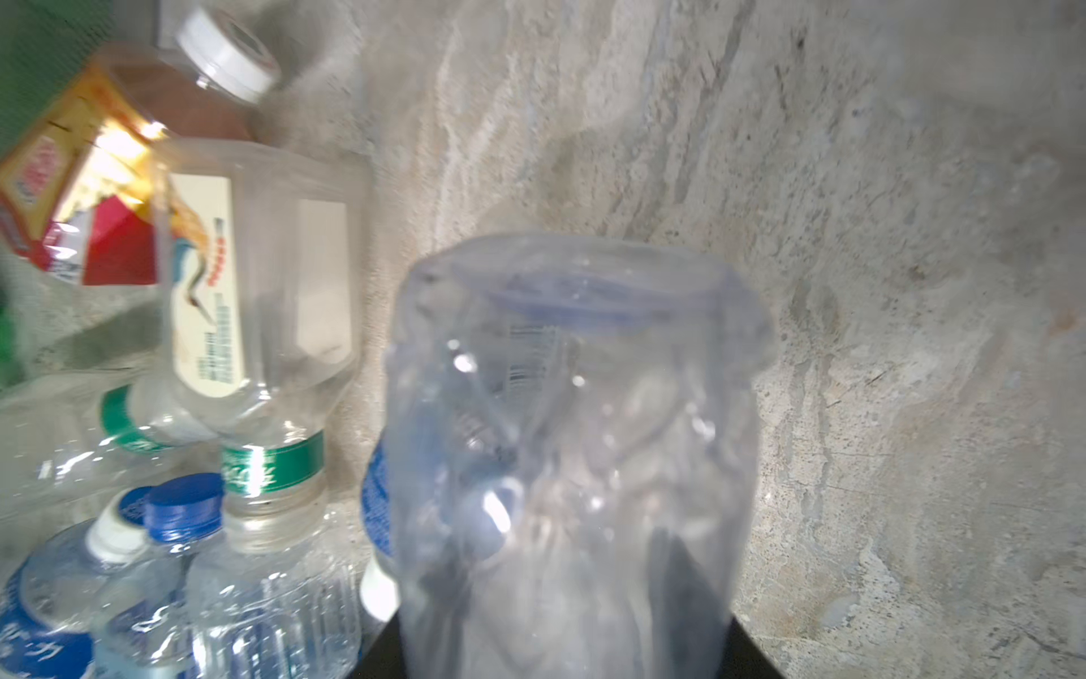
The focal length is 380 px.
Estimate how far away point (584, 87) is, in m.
0.166
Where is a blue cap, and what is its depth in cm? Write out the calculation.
Pixel: (182, 517)
Endpoints: (181, 477), (186, 541)
Size in the image = √((186 − 181)² + (541 − 477)²) = 64 px
Physical size ≈ 3.1 cm
Distance = focal length × physical size ÷ size in the image = 380 × 3.1 ÷ 64 = 18.4 cm
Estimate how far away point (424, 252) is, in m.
0.187
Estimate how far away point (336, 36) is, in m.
0.186
